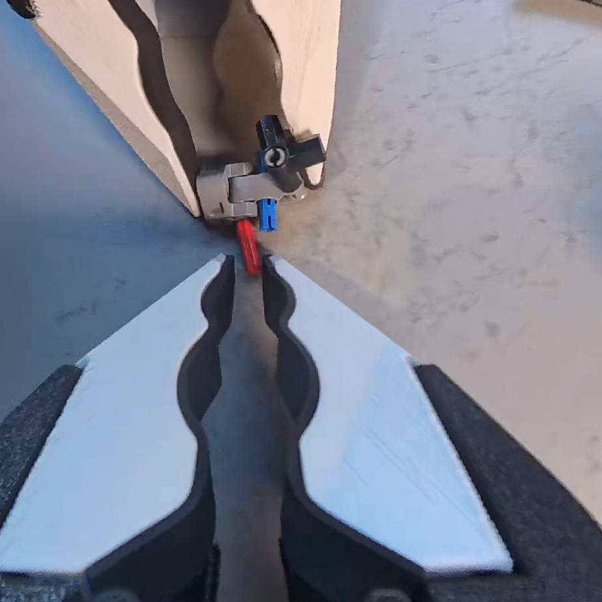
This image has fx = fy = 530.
### Is pixel <181, 426> or is pixel <466, 271> the farther one from the camera?
Pixel <466, 271> is further away.

### Please tell me whether pixel <21, 254> or pixel <71, 376> is farther from the camera.
Farther: pixel <21, 254>

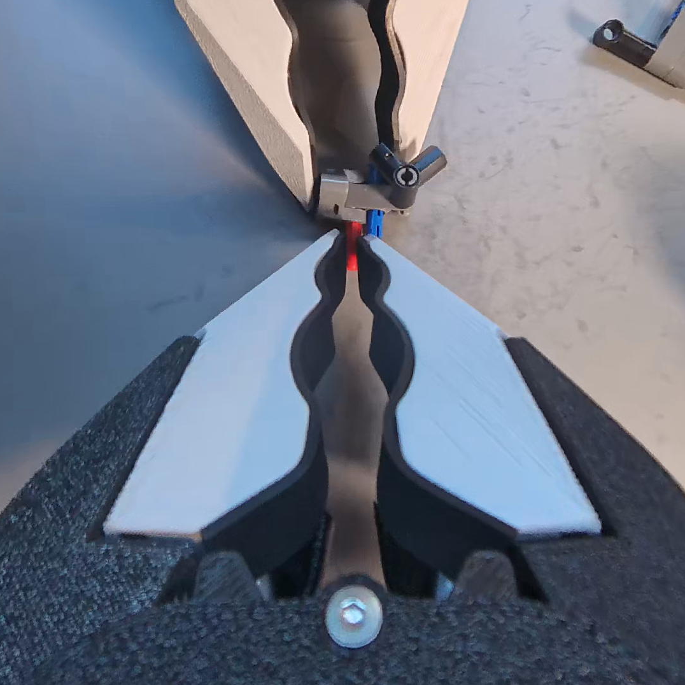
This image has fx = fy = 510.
### Is pixel <399, 238> or is pixel <64, 482> the farther one from the camera?
Pixel <399, 238> is further away.

### Please tell me whether pixel <546, 251> or pixel <547, 407> is farther from the camera.
Farther: pixel <546, 251>

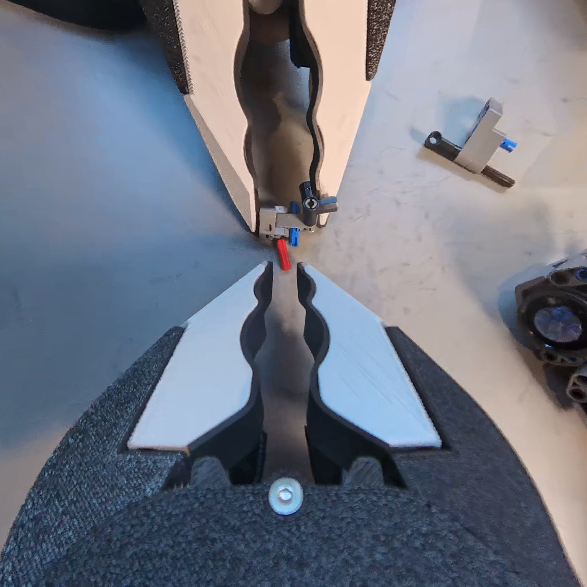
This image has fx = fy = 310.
### Is pixel <331, 250> or is pixel <302, 86> the farther one from the camera?
Pixel <302, 86> is further away.

### Please tell me whether pixel <506, 442> or pixel <418, 23> is farther from the camera.
Farther: pixel <418, 23>

